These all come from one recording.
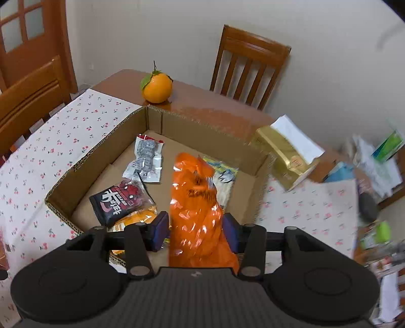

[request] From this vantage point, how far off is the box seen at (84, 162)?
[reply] It's roughly 24.5cm from the lens.
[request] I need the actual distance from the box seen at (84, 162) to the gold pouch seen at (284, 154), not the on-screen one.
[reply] They're about 34.8cm apart.
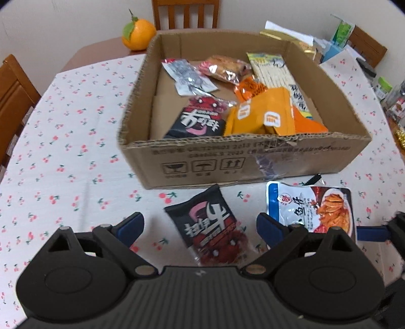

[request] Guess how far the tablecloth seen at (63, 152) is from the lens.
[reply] It's roughly 21.6cm from the lens.
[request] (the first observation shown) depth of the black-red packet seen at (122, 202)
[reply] About 25.7cm from the camera.
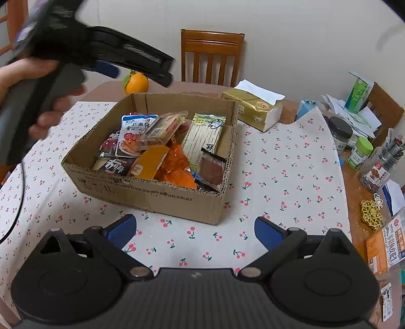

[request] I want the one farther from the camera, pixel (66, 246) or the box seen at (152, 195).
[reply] The box seen at (152, 195) is further.
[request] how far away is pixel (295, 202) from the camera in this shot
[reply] That's 29.9cm.
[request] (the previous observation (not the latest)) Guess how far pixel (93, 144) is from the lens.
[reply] I'd estimate 22.3cm.
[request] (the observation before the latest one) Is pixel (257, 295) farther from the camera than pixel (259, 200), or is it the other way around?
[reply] Pixel (259, 200) is more distant.
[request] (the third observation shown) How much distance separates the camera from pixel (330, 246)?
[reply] Approximately 6.6cm.
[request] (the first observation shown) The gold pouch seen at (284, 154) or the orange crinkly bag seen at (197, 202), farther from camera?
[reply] The gold pouch is the more distant one.
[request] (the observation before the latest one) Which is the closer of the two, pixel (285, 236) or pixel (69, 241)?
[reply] I'd say pixel (69, 241).
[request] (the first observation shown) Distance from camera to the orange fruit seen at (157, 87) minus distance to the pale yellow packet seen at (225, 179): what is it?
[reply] About 11.4cm further away.
